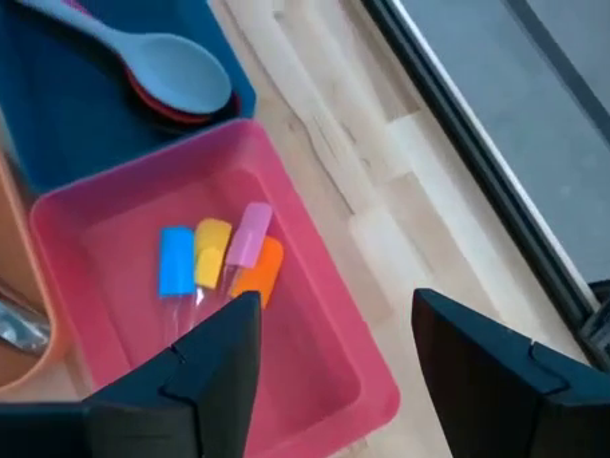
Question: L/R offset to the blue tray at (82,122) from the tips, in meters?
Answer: Probably 0.218 m left.

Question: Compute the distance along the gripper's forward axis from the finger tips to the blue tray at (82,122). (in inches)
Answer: Looks like 12.6 in.

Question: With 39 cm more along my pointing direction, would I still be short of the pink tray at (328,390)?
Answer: no

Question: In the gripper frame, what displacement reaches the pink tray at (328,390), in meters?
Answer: You'd move 0.009 m right, 0.193 m down and 0.200 m forward.

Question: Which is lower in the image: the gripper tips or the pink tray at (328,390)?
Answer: The pink tray at (328,390) is lower in the image.

